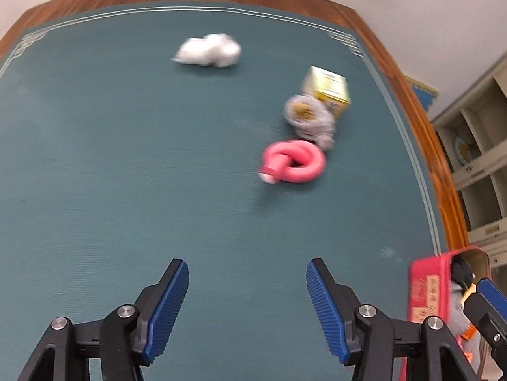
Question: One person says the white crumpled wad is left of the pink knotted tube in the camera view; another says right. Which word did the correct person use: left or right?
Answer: left

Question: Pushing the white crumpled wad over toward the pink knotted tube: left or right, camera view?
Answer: right

